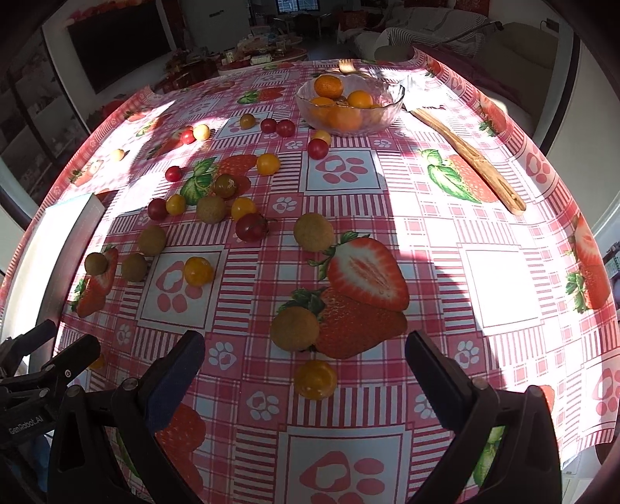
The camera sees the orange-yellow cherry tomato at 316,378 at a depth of 11 centimeters.
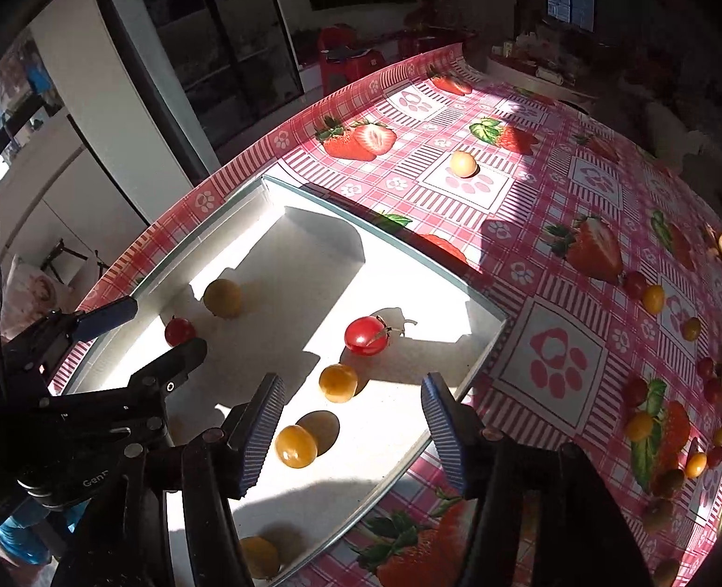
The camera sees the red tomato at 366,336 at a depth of 15 centimeters.
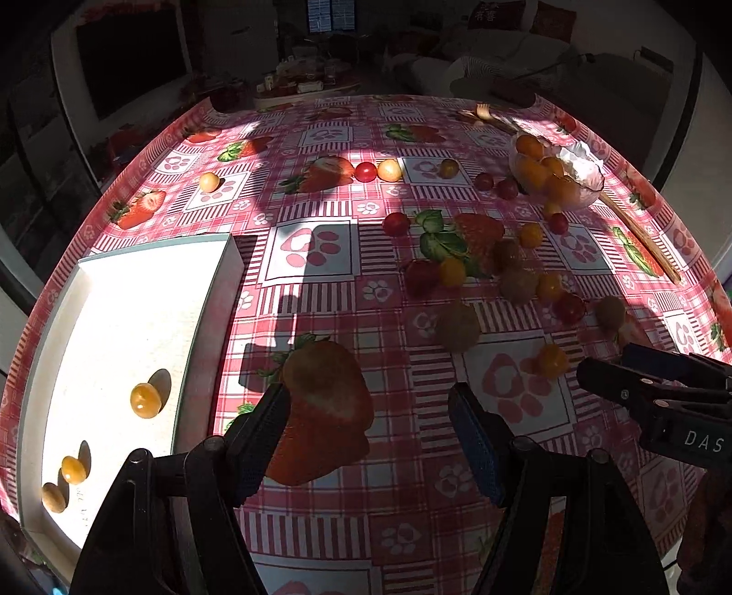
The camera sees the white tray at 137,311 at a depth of 17 centimeters.
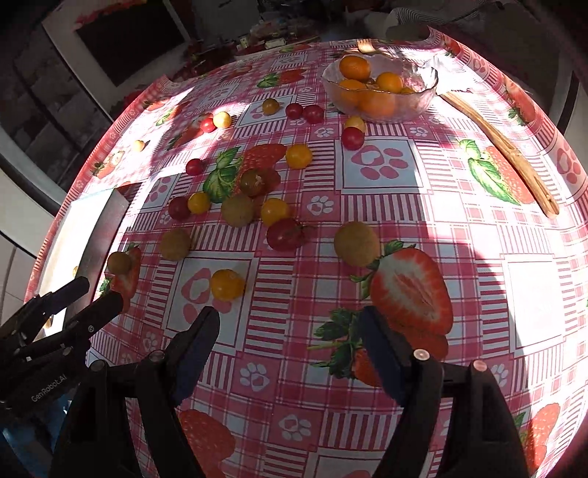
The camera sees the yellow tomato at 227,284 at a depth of 13 centimeters.
